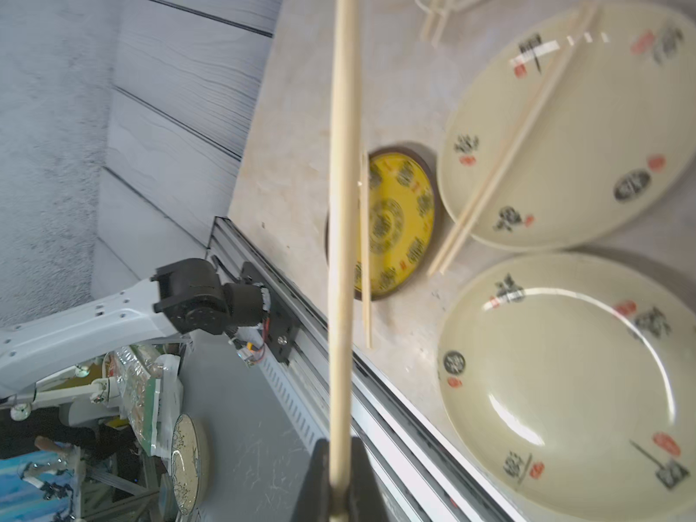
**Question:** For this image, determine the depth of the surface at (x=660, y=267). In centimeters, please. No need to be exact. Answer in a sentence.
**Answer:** The distance between the lens and the surface at (x=660, y=267) is 17 cm.

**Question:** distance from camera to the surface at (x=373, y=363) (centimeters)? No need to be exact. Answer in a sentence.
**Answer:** The camera is separated from the surface at (x=373, y=363) by 31 cm.

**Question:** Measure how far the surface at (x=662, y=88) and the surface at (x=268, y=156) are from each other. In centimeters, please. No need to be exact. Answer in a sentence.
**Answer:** As the crow flies, the surface at (x=662, y=88) to the surface at (x=268, y=156) is 48 cm.

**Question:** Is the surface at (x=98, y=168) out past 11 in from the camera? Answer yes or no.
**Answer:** Yes.

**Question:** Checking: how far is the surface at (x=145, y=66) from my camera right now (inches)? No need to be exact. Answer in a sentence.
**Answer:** In camera coordinates, the surface at (x=145, y=66) has a depth of 20 in.

